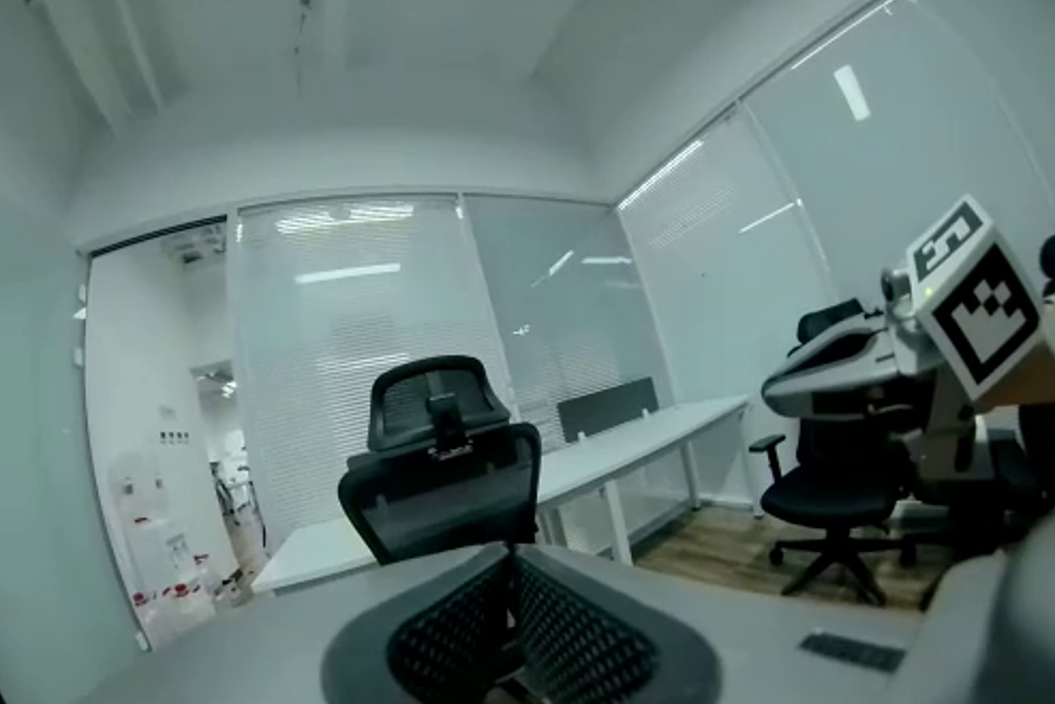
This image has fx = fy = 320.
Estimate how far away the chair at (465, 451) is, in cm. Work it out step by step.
True size ≈ 49.3 cm
Opposite edges: (347, 469), (540, 441)
Apparent size = √((540 − 347)² + (469 − 441)²) = 195 px
Distance = focal length × true size / apparent size = 320 × 49.3 / 195 = 80.9 cm
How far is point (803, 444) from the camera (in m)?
1.239
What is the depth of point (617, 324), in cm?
220.4
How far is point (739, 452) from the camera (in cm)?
190.4
